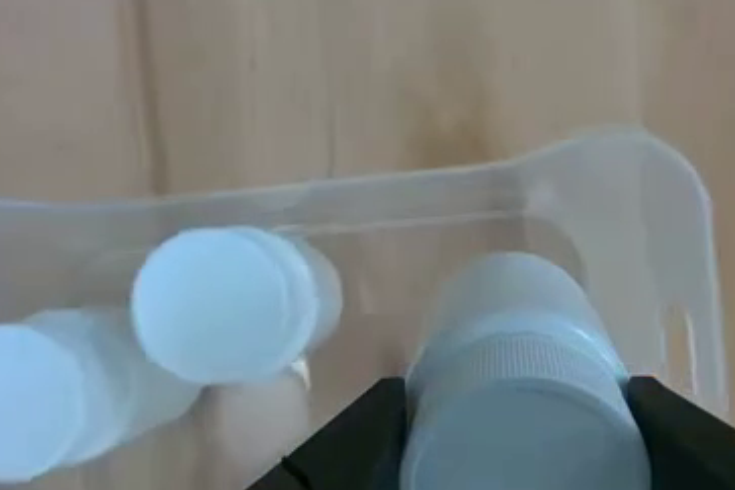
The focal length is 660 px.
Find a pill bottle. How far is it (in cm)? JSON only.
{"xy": [523, 456], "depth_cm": 8.7}
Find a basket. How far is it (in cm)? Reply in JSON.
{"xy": [683, 205], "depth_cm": 23.5}
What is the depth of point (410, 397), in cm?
10.1
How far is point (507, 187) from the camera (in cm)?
23.0
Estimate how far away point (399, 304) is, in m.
0.23
